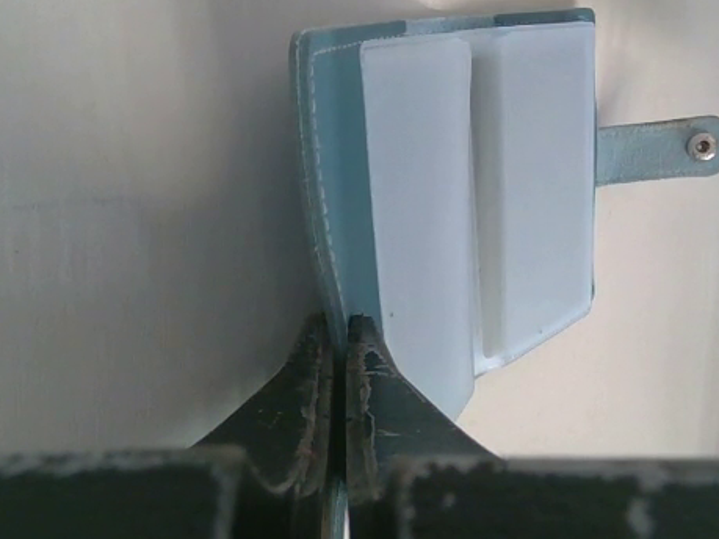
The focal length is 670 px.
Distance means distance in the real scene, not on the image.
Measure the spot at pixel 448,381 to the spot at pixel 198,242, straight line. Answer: 2.9 inches.
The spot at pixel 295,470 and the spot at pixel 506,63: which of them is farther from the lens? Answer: The spot at pixel 506,63.
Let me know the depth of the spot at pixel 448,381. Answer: 6.5 inches.
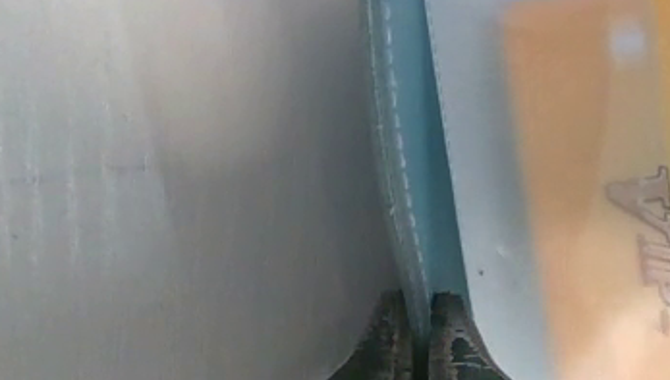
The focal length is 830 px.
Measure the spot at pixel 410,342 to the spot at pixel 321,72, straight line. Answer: 1.8 inches.
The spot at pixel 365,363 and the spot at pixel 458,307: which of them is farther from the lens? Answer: The spot at pixel 458,307.
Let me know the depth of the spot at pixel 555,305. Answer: 5.5 inches.
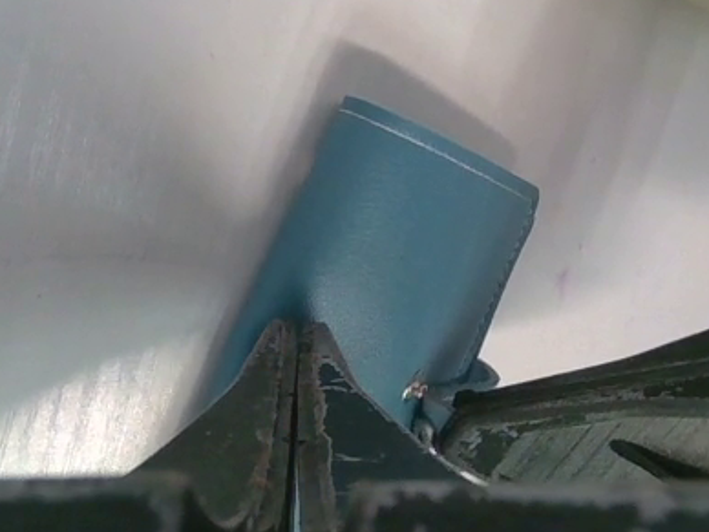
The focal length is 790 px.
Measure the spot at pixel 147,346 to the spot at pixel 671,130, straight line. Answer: 7.7 inches.
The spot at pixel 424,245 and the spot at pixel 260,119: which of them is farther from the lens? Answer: The spot at pixel 424,245.
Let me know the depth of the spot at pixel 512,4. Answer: 7.1 inches.
